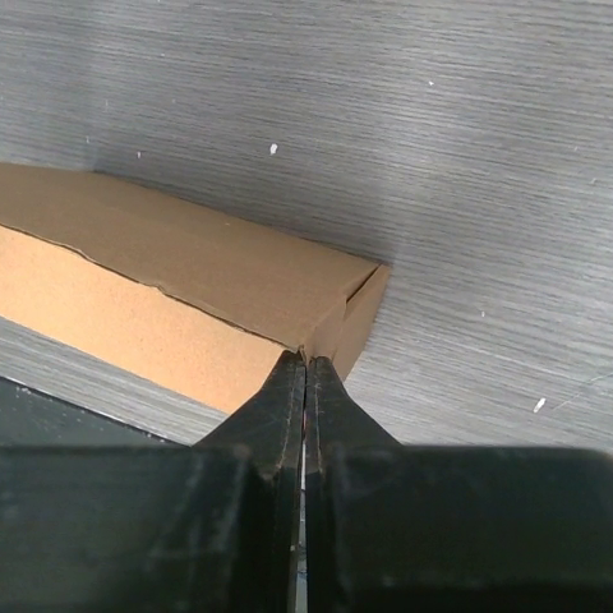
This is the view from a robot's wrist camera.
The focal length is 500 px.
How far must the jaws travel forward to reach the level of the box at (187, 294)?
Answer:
1.6 cm
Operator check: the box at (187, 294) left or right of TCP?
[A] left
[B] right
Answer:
[A] left
